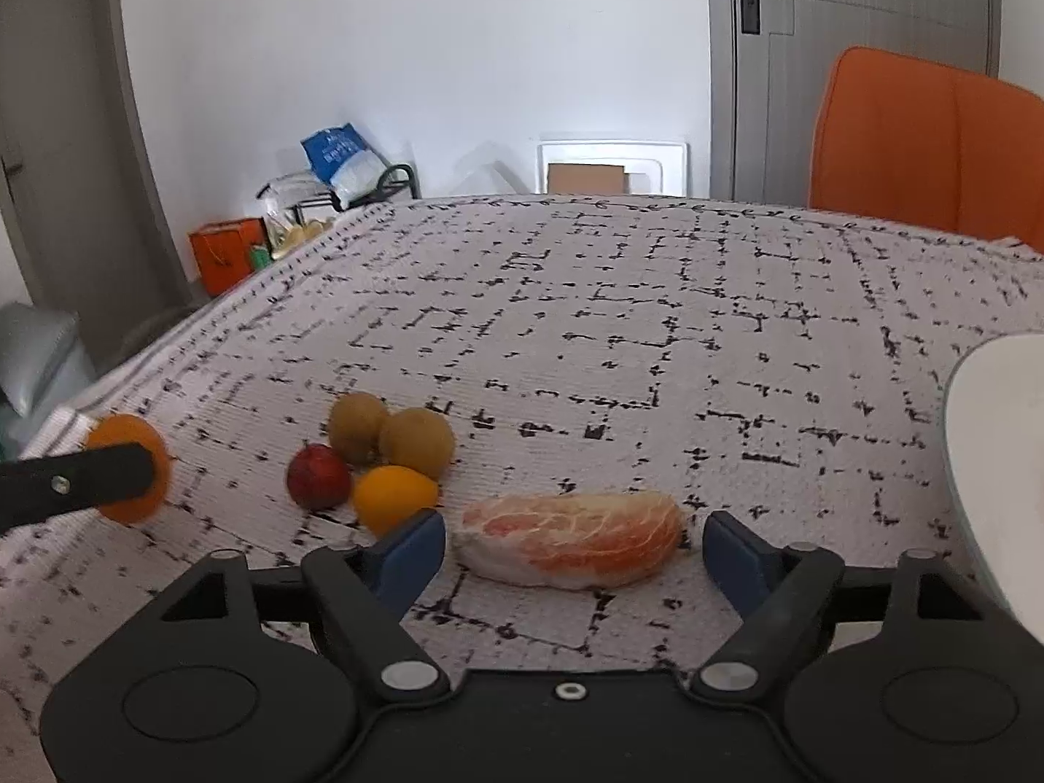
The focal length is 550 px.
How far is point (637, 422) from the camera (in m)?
0.21
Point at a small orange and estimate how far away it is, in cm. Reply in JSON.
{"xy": [394, 496], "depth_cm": 16.5}
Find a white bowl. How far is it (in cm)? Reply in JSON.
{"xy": [1015, 434], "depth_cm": 15.8}
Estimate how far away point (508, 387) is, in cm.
22.4
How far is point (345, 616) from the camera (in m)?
0.07
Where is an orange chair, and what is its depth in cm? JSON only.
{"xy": [950, 149], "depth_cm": 53.3}
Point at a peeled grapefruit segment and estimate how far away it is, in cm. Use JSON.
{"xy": [571, 539], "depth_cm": 14.3}
